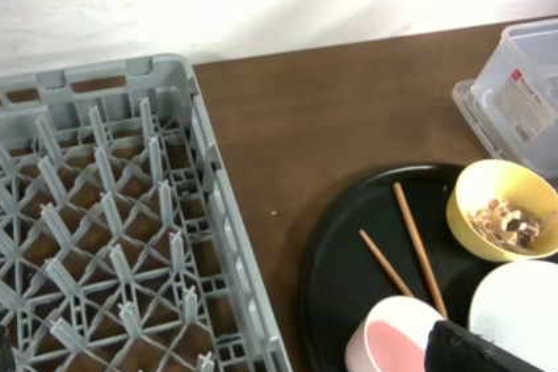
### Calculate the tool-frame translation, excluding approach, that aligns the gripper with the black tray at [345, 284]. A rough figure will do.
It's 13 centimetres right and 21 centimetres down.

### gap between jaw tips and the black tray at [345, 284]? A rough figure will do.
I'd put it at 38 centimetres.

